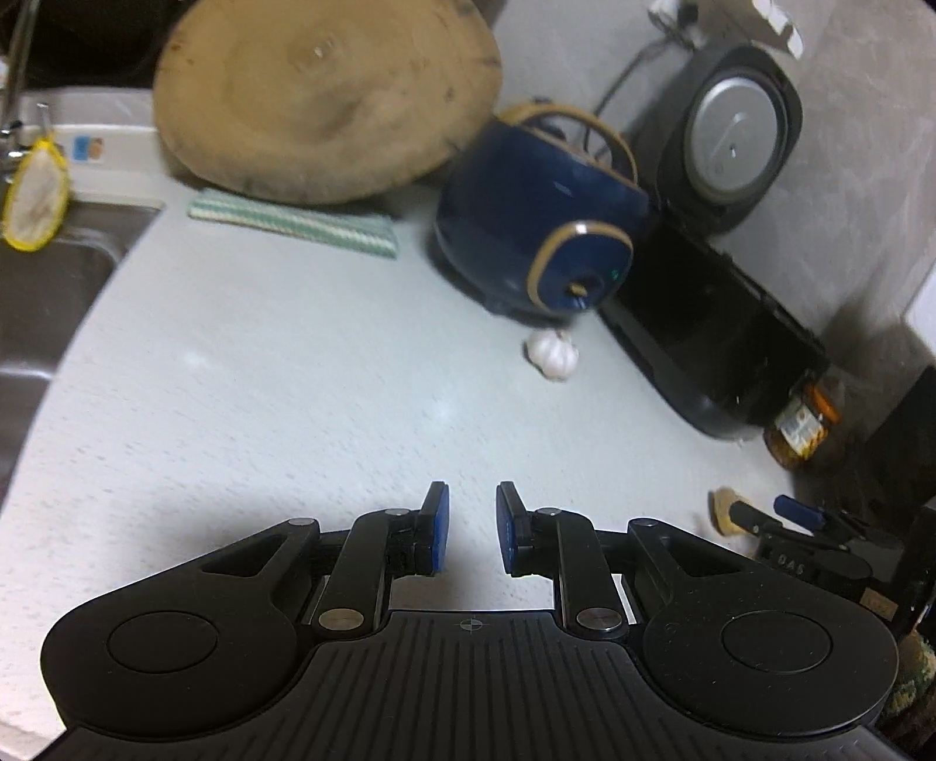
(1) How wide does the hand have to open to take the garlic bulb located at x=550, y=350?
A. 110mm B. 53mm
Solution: B.
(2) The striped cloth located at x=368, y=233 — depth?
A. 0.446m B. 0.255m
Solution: A.
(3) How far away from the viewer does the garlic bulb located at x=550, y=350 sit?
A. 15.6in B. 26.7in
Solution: A.
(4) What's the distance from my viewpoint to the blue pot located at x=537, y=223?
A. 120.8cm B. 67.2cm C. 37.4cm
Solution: C.
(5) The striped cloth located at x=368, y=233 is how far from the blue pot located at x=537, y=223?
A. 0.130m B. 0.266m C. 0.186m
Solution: C.
